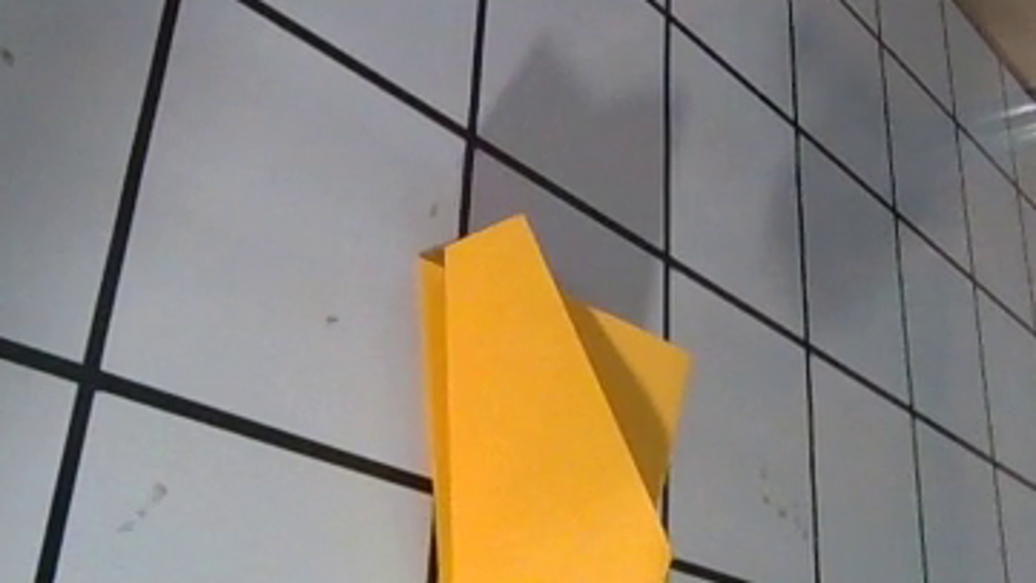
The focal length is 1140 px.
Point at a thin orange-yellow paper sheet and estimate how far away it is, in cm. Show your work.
Position in the image: (555, 397)
Opposite edges: (443, 575), (666, 563)
Size in the image = √((666 - 443)² + (575 - 563)²) = 223 px
Real size ≈ 5.4 cm
Distance from the camera = focal length × real size / size in the image = 1140 × 5.4 / 223 = 27.6 cm
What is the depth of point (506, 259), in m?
0.284
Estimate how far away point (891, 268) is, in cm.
53.2
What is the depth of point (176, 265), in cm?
24.0
